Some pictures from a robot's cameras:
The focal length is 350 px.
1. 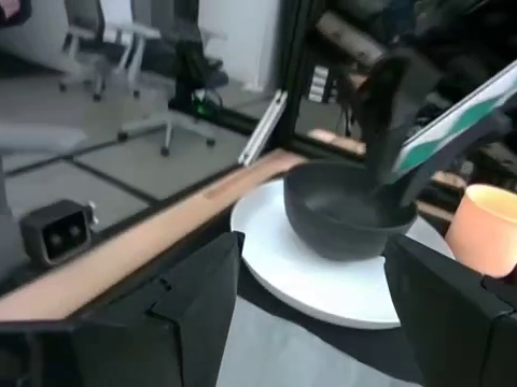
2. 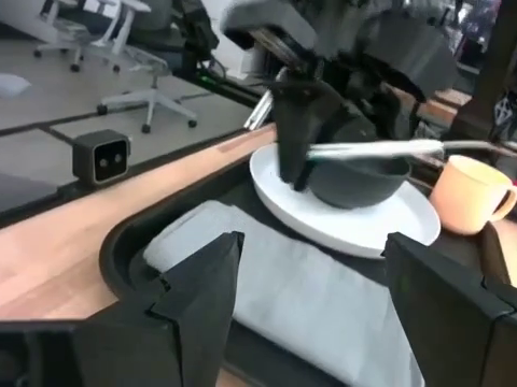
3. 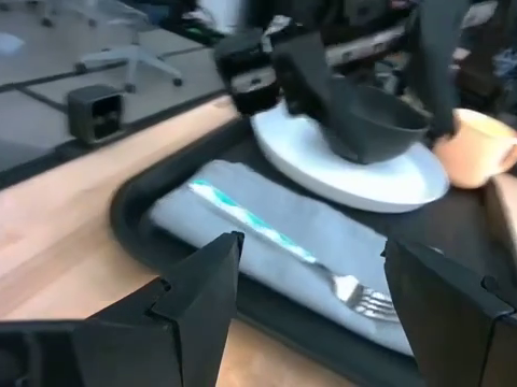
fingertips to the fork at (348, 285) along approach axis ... 13.2 centimetres
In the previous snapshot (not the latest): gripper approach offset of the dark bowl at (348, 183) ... 27.8 centimetres
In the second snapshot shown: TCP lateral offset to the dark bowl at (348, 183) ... right 5.9 centimetres
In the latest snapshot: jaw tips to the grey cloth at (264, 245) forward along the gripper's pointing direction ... 14.4 centimetres
